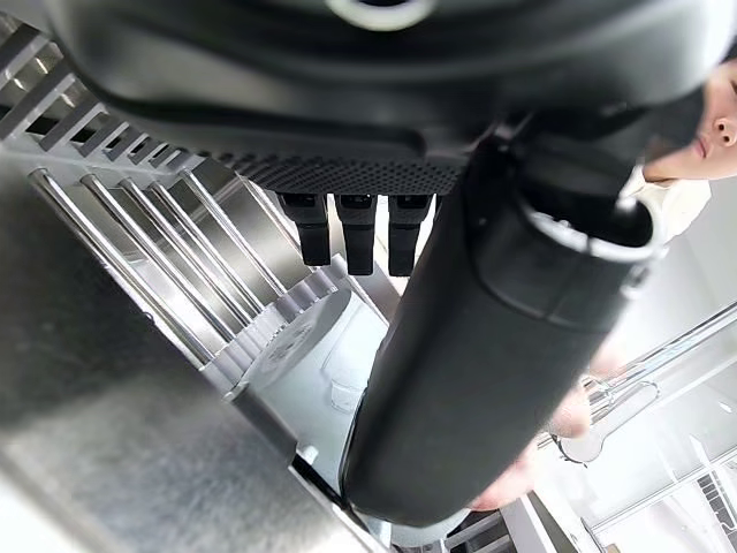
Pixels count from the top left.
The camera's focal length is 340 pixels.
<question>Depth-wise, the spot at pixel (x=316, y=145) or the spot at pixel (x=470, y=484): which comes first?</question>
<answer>The spot at pixel (x=316, y=145) is closer to the camera.</answer>
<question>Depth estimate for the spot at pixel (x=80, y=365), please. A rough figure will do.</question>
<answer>5 cm, roughly.</answer>
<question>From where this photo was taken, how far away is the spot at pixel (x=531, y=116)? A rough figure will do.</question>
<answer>Roughly 5 cm from the viewpoint.</answer>
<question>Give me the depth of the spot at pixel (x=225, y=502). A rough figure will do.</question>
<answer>It's 6 cm away.</answer>
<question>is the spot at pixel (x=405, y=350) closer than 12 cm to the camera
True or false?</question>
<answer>true</answer>
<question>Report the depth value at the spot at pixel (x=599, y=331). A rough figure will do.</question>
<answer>It's about 5 cm away.</answer>
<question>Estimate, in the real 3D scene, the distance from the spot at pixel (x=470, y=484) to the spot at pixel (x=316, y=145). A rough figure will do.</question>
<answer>That's roughly 7 cm.</answer>
